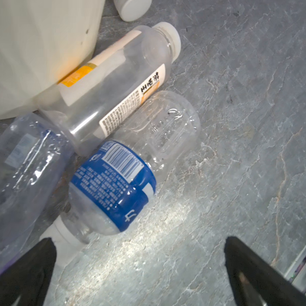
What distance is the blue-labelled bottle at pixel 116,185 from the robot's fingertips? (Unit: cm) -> 4.3
